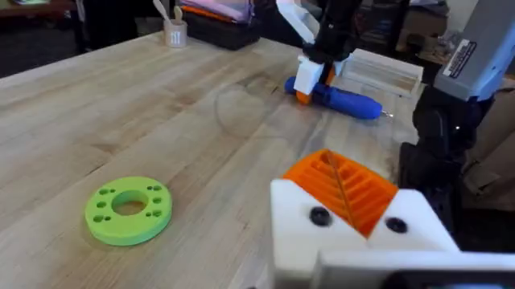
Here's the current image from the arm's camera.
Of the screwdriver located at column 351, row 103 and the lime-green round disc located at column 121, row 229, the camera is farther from the screwdriver.
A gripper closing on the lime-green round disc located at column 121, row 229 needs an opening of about 9 cm.
